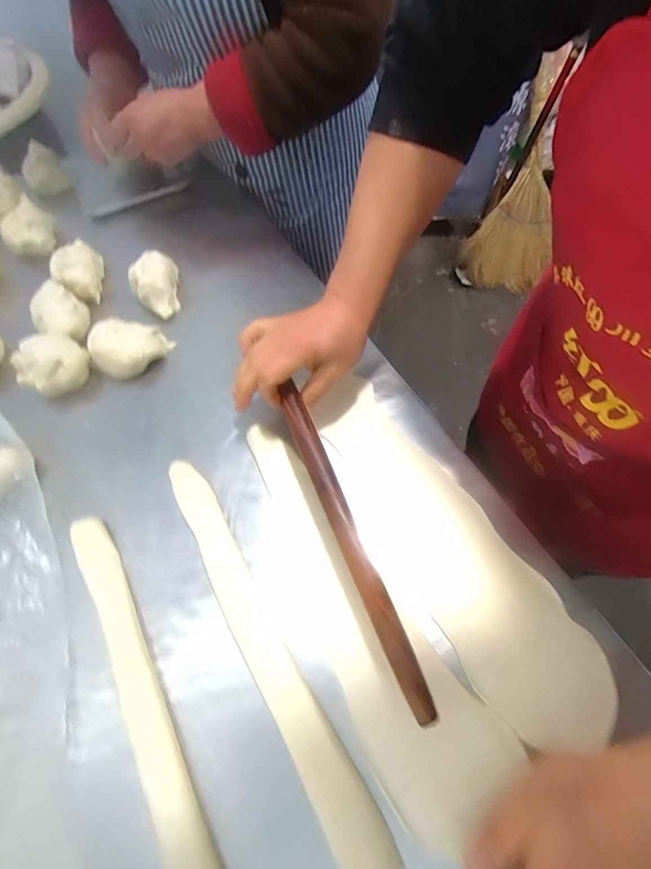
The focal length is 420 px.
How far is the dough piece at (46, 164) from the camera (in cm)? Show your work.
Opposite edges: (31, 139), (59, 194)
Real size ~ 9.7 cm
Size in the image = sqrt((59 - 31)**2 + (194 - 139)**2) = 62 px
Distance = focal length * real size / size in the image = 420 * 9.7 / 62 = 65.7 cm
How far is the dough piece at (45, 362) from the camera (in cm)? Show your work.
Opposite edges: (10, 363), (90, 363)
Real size ~ 9.6 cm
Size in the image = 90 - 10 = 80 px
Distance = focal length * real size / size in the image = 420 * 9.6 / 80 = 50.4 cm
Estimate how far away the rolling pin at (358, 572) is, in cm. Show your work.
Opposite edges: (284, 383), (431, 726)
Real size ~ 31.7 cm
Size in the image = sqrt((431 - 284)**2 + (726 - 383)**2) = 373 px
Distance = focal length * real size / size in the image = 420 * 31.7 / 373 = 35.7 cm
